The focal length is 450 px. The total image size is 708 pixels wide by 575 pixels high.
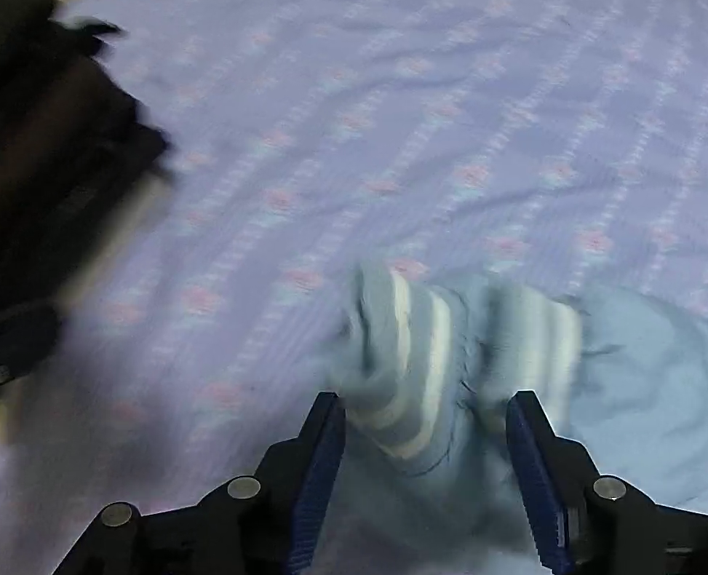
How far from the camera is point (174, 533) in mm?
68

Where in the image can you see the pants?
(674,399)

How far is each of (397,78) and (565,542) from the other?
37.0cm

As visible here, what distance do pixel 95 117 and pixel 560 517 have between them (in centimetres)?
30.1

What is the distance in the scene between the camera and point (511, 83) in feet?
1.162

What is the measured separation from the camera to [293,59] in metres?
0.371

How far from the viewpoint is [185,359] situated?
269 millimetres

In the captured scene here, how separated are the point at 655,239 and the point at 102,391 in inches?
16.32

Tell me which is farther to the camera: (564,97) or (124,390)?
(564,97)

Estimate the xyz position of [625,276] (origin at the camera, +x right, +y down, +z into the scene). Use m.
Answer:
(0.190, -0.007, 0.275)

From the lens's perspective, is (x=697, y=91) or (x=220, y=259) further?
(x=697, y=91)

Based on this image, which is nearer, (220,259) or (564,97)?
(220,259)

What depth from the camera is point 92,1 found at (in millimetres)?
483

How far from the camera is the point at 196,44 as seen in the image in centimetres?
39.0

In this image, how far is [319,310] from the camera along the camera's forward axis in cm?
27.8

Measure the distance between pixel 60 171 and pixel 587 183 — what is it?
1.217ft

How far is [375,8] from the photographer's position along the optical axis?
403mm

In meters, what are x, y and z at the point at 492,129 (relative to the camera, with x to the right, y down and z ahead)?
(0.108, -0.126, 0.330)
